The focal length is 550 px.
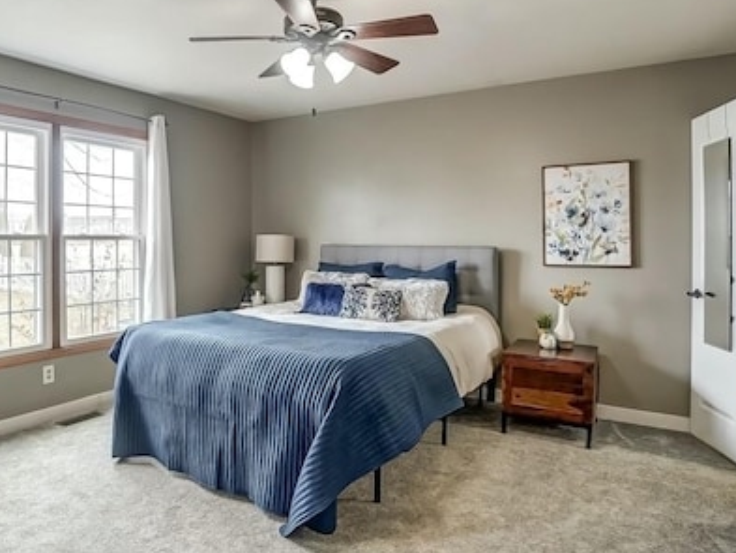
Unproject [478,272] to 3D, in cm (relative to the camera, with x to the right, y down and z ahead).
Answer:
(87, -4, 458)

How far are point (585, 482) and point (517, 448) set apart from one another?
522 mm

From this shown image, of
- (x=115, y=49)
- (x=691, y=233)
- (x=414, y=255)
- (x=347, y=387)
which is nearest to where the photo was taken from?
(x=347, y=387)

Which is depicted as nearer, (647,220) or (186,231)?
(647,220)

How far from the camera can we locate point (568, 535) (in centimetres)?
260

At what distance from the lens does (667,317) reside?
4126mm

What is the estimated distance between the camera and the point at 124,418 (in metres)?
3.12

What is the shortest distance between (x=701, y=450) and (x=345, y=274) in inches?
104

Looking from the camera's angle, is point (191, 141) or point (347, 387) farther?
point (191, 141)

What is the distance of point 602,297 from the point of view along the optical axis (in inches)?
170

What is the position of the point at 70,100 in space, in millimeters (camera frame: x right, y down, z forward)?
(-2241, -1324, 3867)

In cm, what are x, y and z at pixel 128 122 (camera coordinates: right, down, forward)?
(-199, -127, 432)

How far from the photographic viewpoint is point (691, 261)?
4.01 m

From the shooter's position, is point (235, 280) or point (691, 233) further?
point (235, 280)

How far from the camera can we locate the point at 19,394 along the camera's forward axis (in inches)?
144

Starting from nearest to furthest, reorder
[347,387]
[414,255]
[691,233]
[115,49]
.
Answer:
[347,387] → [115,49] → [691,233] → [414,255]

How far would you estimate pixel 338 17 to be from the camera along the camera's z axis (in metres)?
2.55

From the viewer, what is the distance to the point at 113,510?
2.59m

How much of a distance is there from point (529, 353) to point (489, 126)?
6.16 ft

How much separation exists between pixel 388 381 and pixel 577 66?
2.75 metres

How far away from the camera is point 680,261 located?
4067 mm

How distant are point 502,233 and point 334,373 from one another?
8.26ft

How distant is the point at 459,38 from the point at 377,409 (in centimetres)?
228
